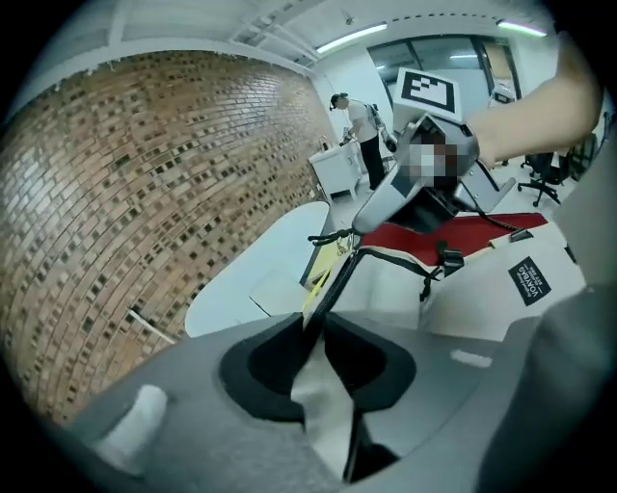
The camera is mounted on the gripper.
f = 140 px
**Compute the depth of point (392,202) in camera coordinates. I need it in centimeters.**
It's 12 cm away.

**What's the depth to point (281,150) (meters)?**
Around 1.47 m.

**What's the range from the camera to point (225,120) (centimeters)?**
That's 89 cm.

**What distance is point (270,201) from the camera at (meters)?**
Its depth is about 1.33 m.

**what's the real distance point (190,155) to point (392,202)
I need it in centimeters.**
119 cm

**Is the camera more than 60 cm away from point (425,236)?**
No.

